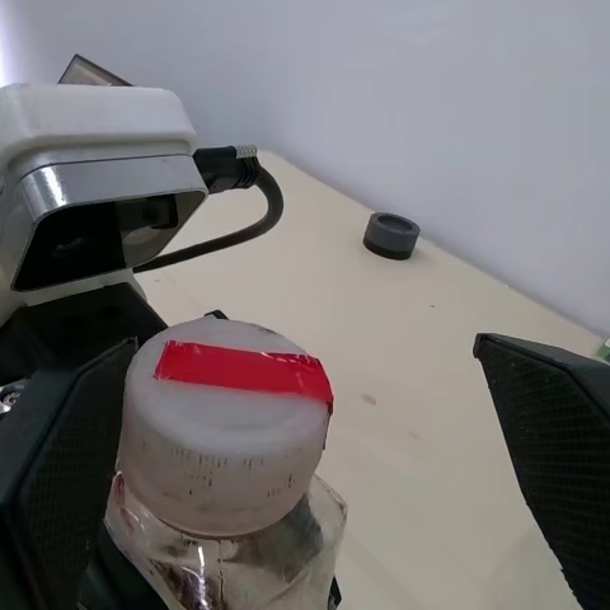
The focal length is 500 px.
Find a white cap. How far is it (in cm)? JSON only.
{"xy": [220, 460], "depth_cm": 8.4}
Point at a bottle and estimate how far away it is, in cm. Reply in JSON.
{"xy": [223, 515], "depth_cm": 9.0}
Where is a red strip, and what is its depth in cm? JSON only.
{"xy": [192, 362], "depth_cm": 9.6}
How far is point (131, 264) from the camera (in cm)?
15.1
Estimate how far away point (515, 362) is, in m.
0.089
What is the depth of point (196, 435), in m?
0.085
